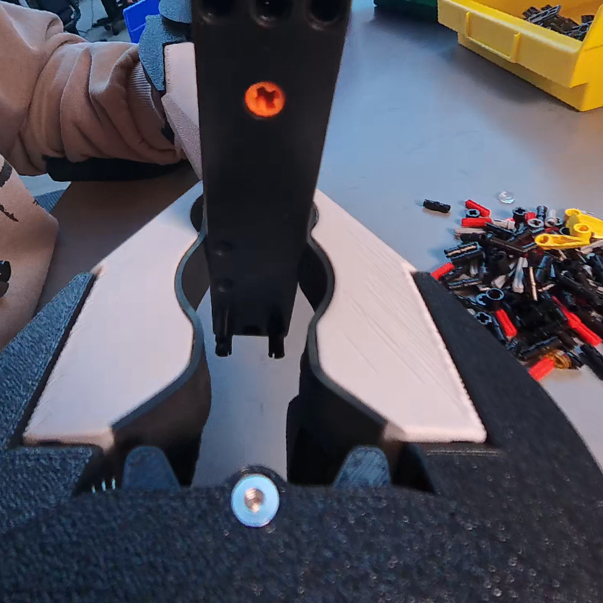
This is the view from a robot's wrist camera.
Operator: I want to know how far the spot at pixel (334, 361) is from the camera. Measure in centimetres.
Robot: about 8 centimetres
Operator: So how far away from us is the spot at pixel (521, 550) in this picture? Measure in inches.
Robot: about 2 inches
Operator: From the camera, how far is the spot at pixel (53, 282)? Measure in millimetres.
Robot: about 300 millimetres
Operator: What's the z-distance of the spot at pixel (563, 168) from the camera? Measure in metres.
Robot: about 0.28 metres
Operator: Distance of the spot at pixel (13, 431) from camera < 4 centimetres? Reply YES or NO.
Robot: NO
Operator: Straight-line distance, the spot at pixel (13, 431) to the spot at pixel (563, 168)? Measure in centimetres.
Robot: about 32 centimetres
